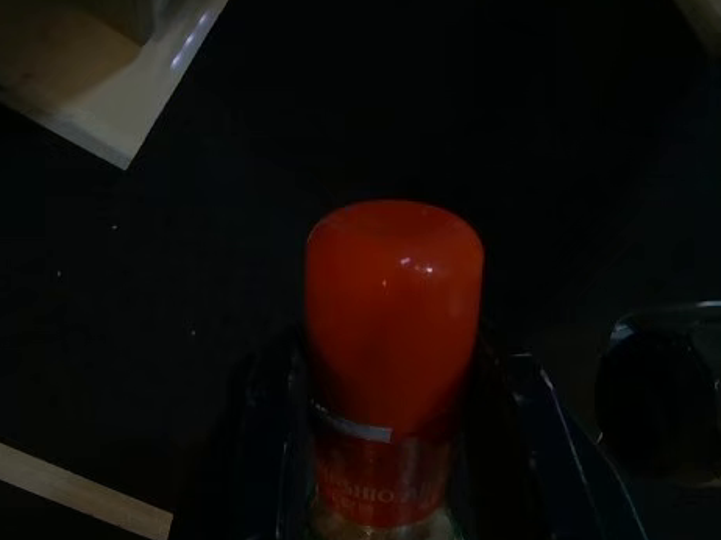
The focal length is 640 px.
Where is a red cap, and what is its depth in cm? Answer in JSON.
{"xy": [395, 267], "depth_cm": 7.9}
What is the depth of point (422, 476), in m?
0.094
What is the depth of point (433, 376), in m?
0.085
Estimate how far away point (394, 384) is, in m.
0.085
